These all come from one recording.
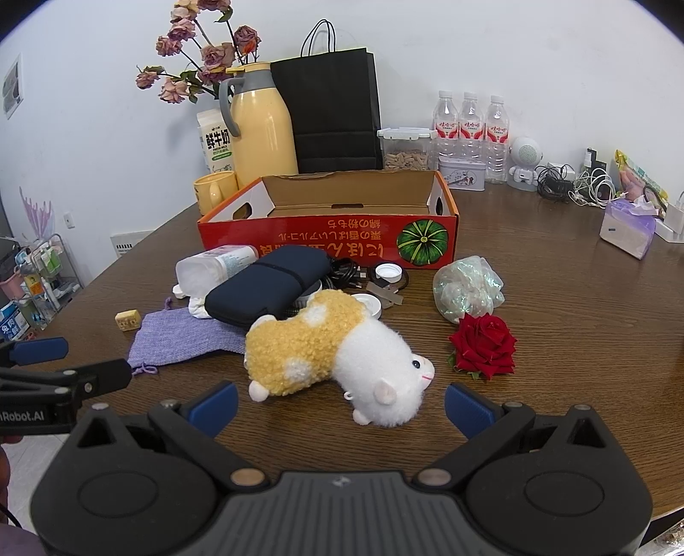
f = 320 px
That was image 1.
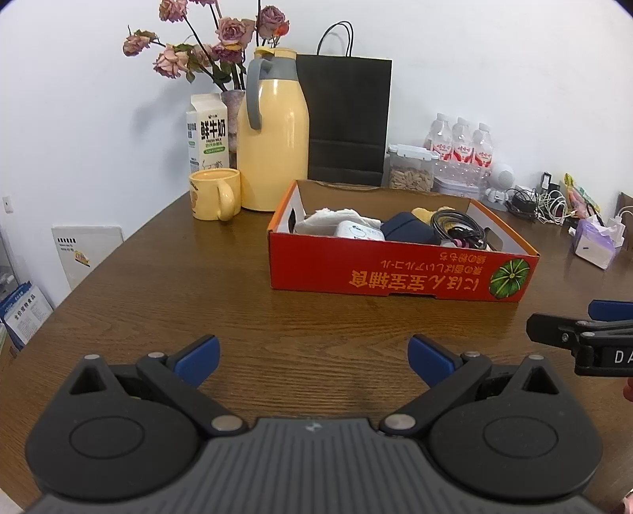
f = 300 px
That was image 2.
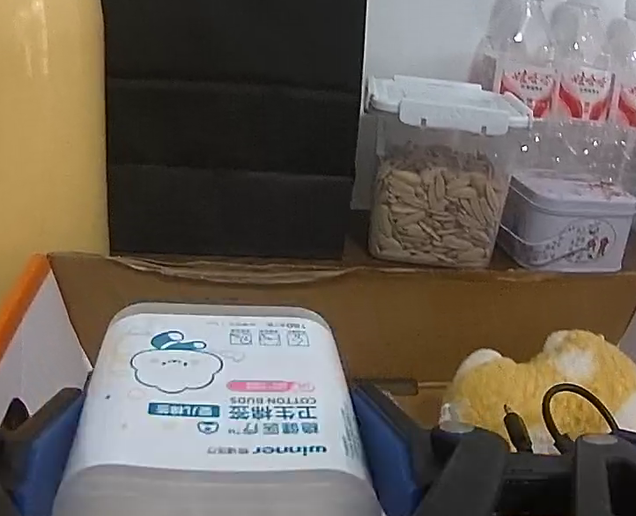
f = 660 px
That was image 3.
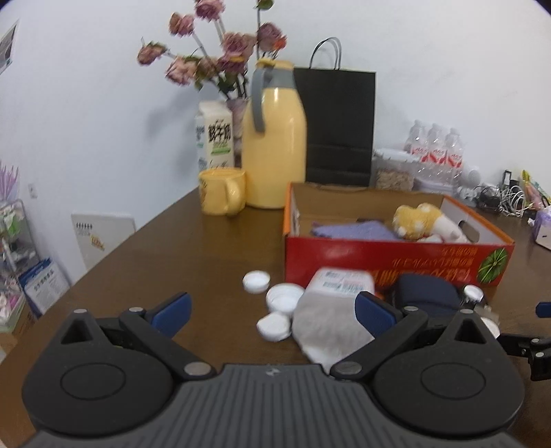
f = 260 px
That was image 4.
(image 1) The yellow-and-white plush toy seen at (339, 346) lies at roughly twenty-two centimetres from the camera.
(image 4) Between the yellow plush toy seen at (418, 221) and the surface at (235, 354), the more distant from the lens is the yellow plush toy seen at (418, 221).
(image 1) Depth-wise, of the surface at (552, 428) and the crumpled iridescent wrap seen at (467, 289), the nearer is the surface at (552, 428).
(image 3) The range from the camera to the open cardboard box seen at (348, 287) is thirty-two centimetres.
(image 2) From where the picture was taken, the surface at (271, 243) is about thirty centimetres away.
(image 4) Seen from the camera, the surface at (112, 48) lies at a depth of sixty-four centimetres.
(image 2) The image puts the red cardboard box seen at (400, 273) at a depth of thirty-one centimetres.
